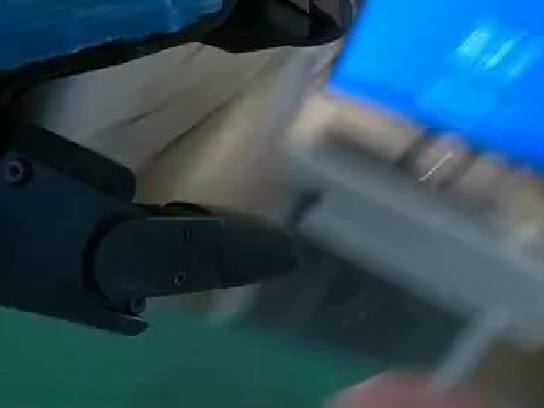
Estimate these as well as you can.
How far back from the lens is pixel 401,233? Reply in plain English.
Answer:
Pixel 401,233 sits 113 centimeters from the camera.
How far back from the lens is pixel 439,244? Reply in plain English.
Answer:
Pixel 439,244 sits 110 centimeters from the camera.
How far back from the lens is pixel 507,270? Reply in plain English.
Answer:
Pixel 507,270 sits 105 centimeters from the camera.
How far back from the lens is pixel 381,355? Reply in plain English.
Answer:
Pixel 381,355 sits 138 centimeters from the camera.
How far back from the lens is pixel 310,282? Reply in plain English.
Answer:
Pixel 310,282 sits 142 centimeters from the camera.
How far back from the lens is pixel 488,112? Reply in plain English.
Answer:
Pixel 488,112 sits 107 centimeters from the camera.
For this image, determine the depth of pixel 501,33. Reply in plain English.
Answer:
Pixel 501,33 appears at a camera distance of 102 centimeters.
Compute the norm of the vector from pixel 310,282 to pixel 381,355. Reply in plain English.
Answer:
Between pixel 310,282 and pixel 381,355, the distance is 24 centimeters.
